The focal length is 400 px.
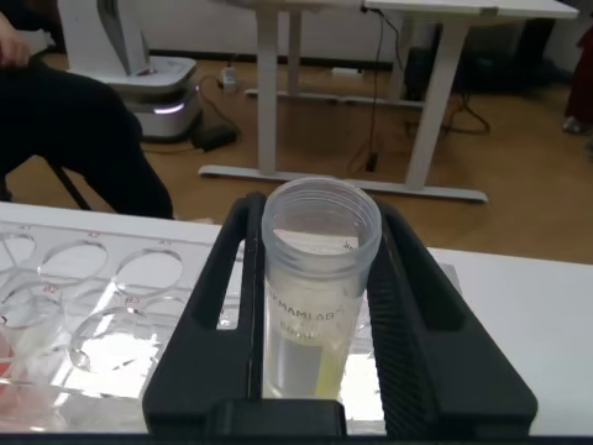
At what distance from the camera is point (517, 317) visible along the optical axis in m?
0.252

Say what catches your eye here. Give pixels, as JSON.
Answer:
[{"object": "yellow tube", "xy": [315, 297]}]

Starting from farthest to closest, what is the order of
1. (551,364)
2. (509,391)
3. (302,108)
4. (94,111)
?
1. (302,108)
2. (94,111)
3. (551,364)
4. (509,391)

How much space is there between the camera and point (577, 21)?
2.700 meters

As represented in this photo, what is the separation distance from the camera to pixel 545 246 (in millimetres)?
1428

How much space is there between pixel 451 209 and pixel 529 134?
948 millimetres

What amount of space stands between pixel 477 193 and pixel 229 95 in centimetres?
154.0

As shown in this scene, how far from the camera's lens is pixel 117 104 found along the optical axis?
3.456 ft

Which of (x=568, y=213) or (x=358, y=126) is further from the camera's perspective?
(x=358, y=126)

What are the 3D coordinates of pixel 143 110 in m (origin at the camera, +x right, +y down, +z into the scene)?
(-0.703, -0.514, 1.820)

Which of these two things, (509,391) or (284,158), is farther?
(284,158)

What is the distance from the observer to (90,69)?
1.827 metres

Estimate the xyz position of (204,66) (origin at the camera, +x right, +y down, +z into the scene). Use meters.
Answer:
(-0.677, -1.146, 2.924)

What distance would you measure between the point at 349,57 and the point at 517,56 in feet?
3.663

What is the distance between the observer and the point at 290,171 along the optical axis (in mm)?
1778

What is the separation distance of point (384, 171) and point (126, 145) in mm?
1123

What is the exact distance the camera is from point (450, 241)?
1.427 m

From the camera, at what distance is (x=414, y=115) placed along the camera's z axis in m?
2.311
